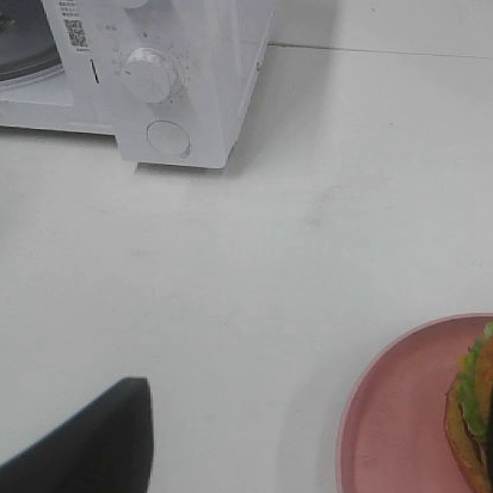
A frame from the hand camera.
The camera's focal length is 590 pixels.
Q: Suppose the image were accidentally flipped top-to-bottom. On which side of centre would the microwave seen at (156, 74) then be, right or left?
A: Left
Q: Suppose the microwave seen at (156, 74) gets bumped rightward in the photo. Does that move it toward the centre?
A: Yes
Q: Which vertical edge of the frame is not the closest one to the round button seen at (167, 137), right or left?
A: Right
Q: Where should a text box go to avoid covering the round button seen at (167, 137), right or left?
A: Right
